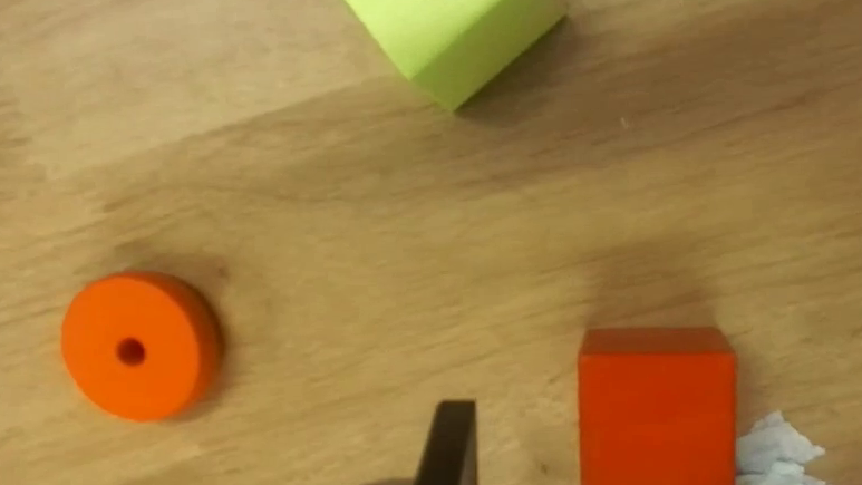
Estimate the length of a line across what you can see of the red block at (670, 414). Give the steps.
True size: about 3.2 cm
Edges: (578, 414), (735, 414)
Size in the image = 735 - 578 = 157 px
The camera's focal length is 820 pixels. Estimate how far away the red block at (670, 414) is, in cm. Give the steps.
Distance from the camera = focal length * true size / size in the image = 820 * 3.2 / 157 = 16.7 cm
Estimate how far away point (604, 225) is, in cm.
18.9
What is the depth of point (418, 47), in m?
0.157
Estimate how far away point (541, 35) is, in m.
0.180
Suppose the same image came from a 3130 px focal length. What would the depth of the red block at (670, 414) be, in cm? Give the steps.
Distance from the camera = focal length * true size / size in the image = 3130 * 3.2 / 157 = 63.8 cm
